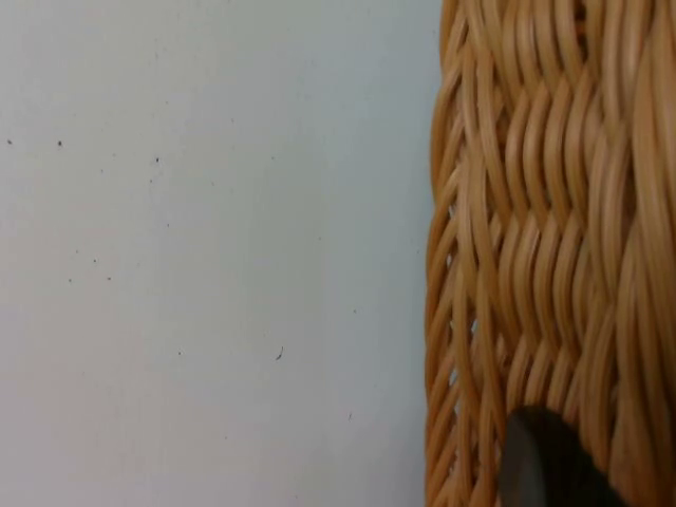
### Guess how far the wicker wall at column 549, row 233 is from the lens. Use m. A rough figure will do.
About 0.12 m

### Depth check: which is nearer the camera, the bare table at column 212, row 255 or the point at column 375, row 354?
The bare table at column 212, row 255

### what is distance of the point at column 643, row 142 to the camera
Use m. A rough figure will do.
About 0.10 m

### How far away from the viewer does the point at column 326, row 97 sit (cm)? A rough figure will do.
About 28 cm

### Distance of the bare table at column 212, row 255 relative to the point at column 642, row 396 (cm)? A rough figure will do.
About 18 cm

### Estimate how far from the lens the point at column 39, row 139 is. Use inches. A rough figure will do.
About 8 in

